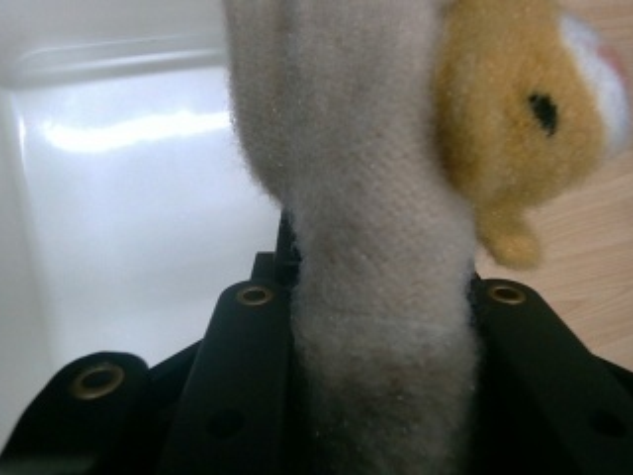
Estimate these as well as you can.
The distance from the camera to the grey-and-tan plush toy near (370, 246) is 7.1 centimetres.
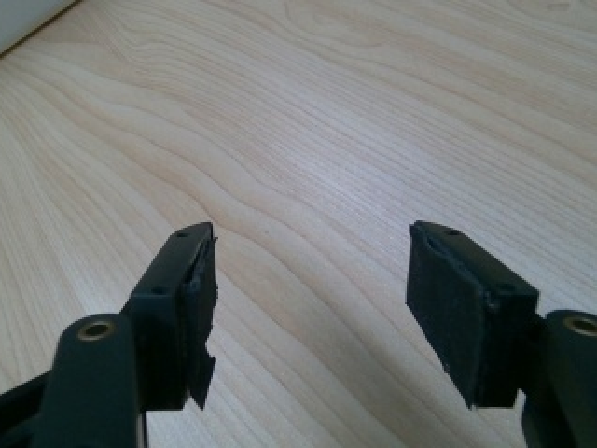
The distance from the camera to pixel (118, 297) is 17.3 centimetres.
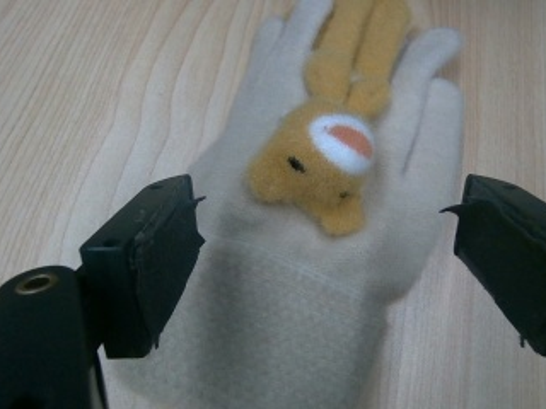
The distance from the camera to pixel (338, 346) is 10.8 centimetres.
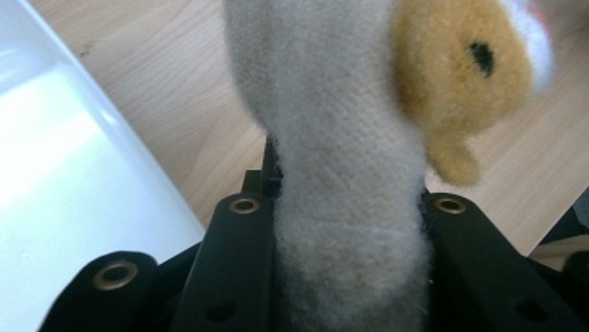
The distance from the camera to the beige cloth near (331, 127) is 7.1 centimetres.
